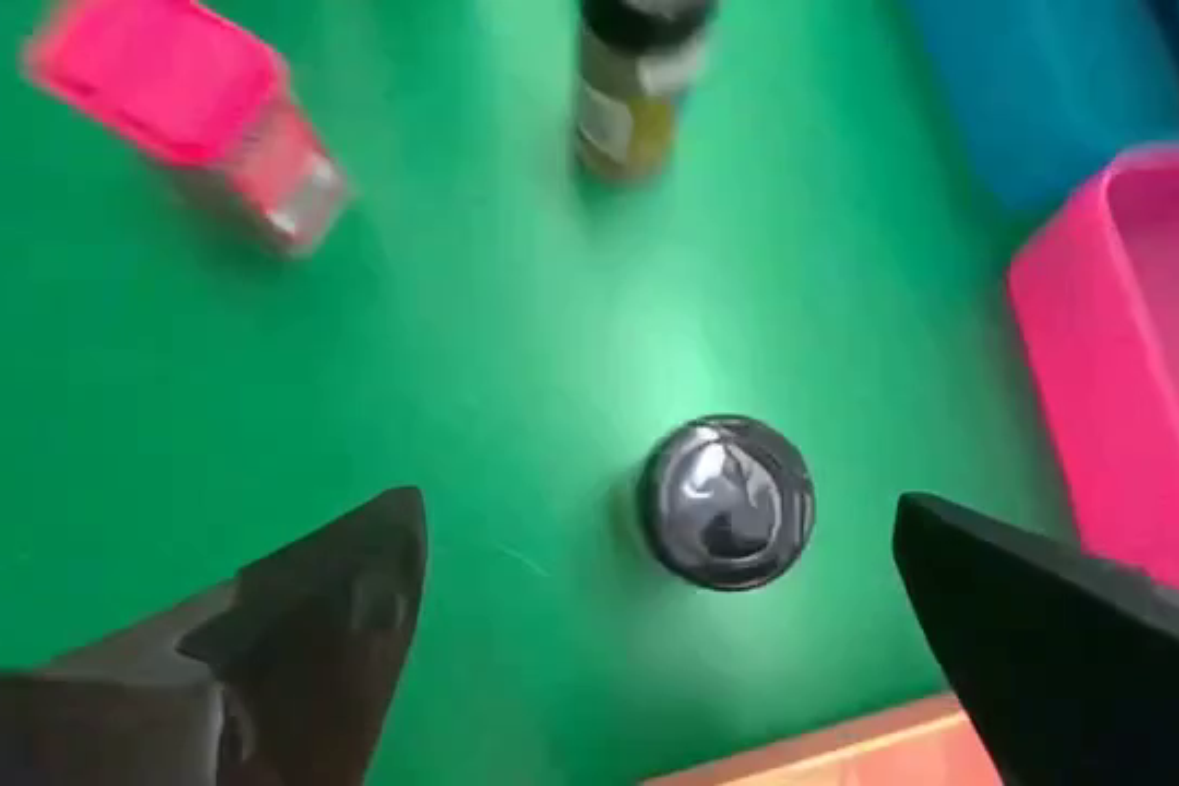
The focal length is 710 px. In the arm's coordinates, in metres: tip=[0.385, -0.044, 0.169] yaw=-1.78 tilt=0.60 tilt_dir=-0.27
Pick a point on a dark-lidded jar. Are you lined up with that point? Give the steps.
Dark-lidded jar: pixel (725, 503)
Spot straight below the gripper: (610, 549)
Gap right in the image ≈ 0.023 m
Gap up in the image ≈ 0.008 m
Image right, in the arm's axes = (cos(yaw), sin(yaw)) = (cos(-1.78), sin(-1.78)) = (-0.208, -0.978)
Image up, in the arm's axes = (-sin(yaw), cos(yaw)) = (0.978, -0.208)
Move = gap right · image right + gap up · image up = 0.023 · (-0.208, -0.978) + 0.008 · (0.978, -0.208) = (0.003, -0.024) m
Target = tip + move = (0.385, -0.044) + (0.003, -0.024) = (0.388, -0.068) m
Length of the move = √(0.003² + (-0.024)²) = 0.024 m
Lined up (within 0.02 m)? 0.024 ≥ 0.02, so no
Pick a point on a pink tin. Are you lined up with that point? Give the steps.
Pink tin: pixel (188, 99)
Spot straight below the gripper: (610, 549)
Gap right in the image ≈ -0.132 m
Gap up in the image ≈ 0.130 m
Image right, in the arm's axes = (cos(yaw), sin(yaw)) = (cos(-1.78), sin(-1.78)) = (-0.208, -0.978)
Image up, in the arm's axes = (-sin(yaw), cos(yaw)) = (0.978, -0.208)
Move = gap right · image right + gap up · image up = -0.132 · (-0.208, -0.978) + 0.130 · (0.978, -0.208) = (0.155, 0.102) m
Target = tip + move = (0.385, -0.044) + (0.155, 0.102) = (0.540, 0.058) m
Length of the move = √(0.155² + 0.102²) = 0.186 m
Lined up (within 0.02 m)? 0.186 ≥ 0.02, so no
